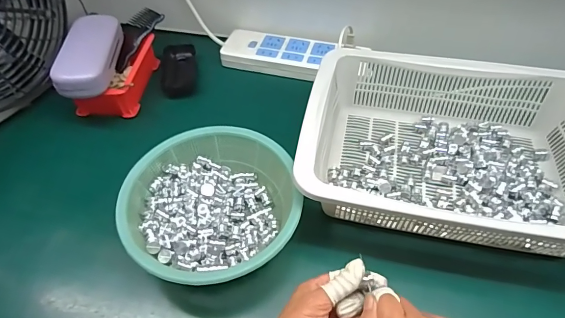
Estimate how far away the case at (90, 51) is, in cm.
53.9
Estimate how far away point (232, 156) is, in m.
0.39
